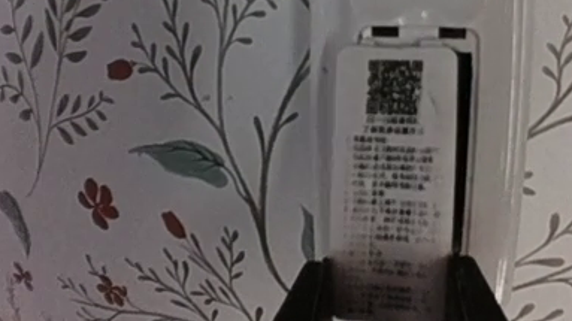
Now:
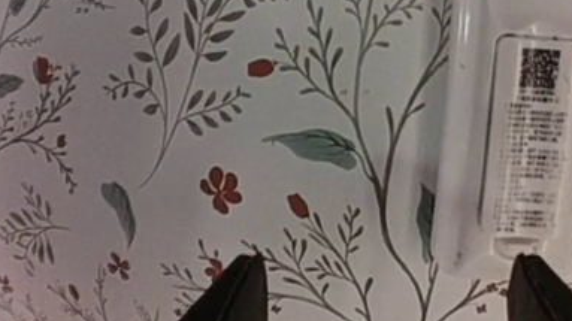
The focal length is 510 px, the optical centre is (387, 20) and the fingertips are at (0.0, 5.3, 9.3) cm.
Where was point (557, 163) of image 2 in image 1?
[427, 220]
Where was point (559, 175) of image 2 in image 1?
[431, 234]
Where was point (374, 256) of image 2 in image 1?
[260, 284]
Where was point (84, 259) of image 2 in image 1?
out of view
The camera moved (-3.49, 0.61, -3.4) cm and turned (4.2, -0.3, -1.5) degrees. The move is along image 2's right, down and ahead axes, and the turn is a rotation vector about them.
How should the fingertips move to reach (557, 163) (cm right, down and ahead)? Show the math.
In image 1: (427, 220)
Lens distortion: too large to triangulate
Depth ≈ 12.7 cm
Right of the camera ≈ 4.5 cm
Down from the camera ≈ 3.8 cm
Offset = (right, down, depth) - fingertips = (4.5, 3.8, 12.7) - (0.0, 5.3, 9.3) = (4.5, -1.5, 3.4) cm
Between the fingers? no
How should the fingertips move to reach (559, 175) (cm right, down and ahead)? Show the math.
In image 1: (431, 234)
Lens distortion: too large to triangulate
Depth ≈ 12.7 cm
Right of the camera ≈ 4.6 cm
Down from the camera ≈ 4.1 cm
Offset = (right, down, depth) - fingertips = (4.6, 4.1, 12.7) - (0.0, 5.3, 9.3) = (4.6, -1.2, 3.4) cm
Between the fingers? no
